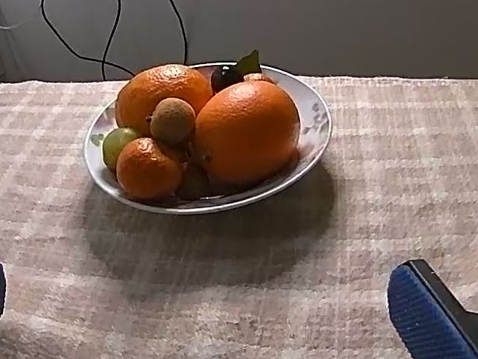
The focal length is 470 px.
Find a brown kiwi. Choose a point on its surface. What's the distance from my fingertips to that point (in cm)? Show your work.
Where the fingertips would meet: at (197, 256), depth ~ 12.9 cm
Brown kiwi: at (174, 119), depth ~ 28.6 cm
Ahead = object depth - fingertip depth = 28.6 - 12.9 = 15.7 cm
Right of the fingertips ~ -1.3 cm
Down from the fingertips ~ -4.2 cm
Straight-line distance = sqrt(ahead**2 + right**2 + down**2) = sqrt(15.7**2 + (-1.3)**2 + (-4.2)**2) = 16.3 cm
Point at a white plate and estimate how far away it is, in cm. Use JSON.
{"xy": [311, 133], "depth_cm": 32.0}
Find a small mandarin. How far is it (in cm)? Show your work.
Pixel: (148, 168)
Edge pixels: (119, 154), (175, 192)
Apparent size = sqrt((175 - 119)**2 + (192 - 154)**2) = 68 px
Actual size ~ 4.0 cm
Distance from the camera = focal length * actual size / apparent size = 470 * 4.0 / 68 = 27.6 cm
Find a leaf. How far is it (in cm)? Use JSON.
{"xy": [250, 64], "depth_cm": 37.1}
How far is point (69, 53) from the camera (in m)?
0.795
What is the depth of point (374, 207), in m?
0.287
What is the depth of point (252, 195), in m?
0.272
